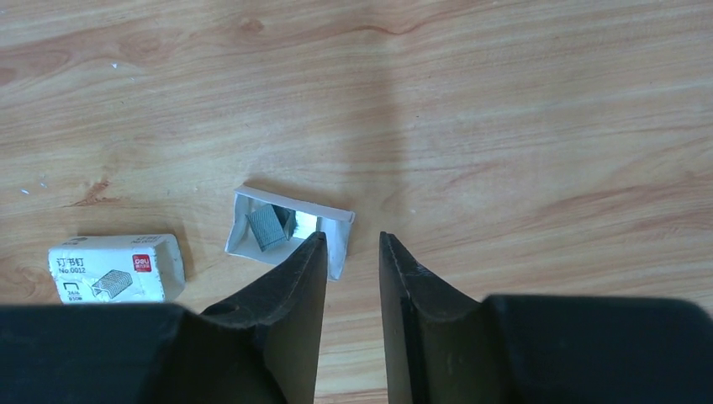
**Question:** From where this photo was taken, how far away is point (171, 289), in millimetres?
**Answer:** 173 mm

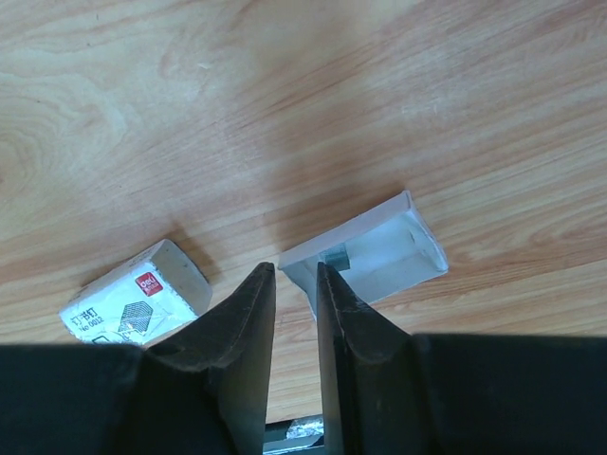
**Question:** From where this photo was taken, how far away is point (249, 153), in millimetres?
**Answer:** 142 mm

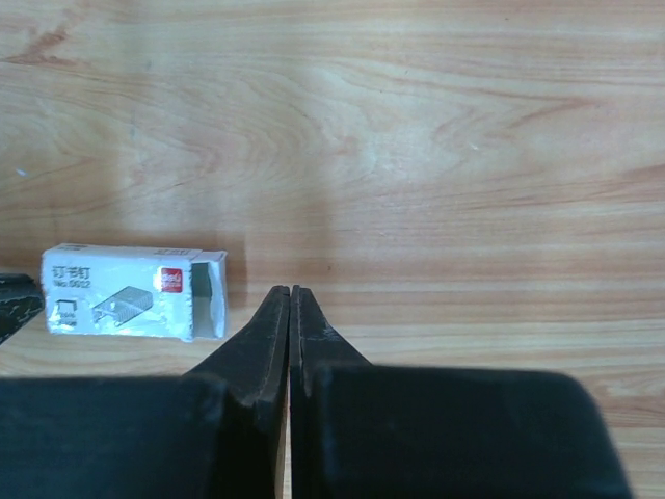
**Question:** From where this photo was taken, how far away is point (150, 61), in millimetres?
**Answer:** 147 mm

